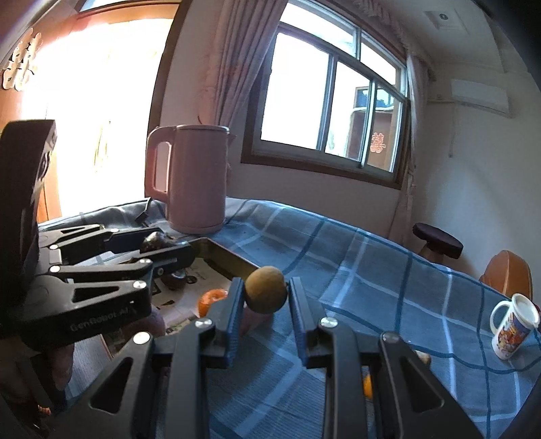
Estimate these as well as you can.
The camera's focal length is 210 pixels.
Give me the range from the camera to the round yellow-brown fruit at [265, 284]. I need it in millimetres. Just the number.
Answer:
108
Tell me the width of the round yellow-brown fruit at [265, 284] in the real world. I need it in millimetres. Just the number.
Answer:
22
